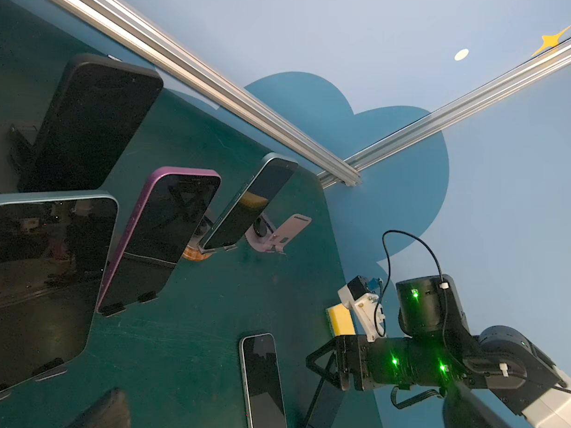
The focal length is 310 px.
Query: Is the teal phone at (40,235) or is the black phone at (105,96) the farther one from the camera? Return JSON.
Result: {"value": "black phone"}
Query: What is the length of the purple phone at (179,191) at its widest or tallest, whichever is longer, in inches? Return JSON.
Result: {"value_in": 5.6}
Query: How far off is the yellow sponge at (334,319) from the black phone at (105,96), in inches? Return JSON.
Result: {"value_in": 21.6}
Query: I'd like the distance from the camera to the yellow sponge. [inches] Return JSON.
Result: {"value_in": 25.2}
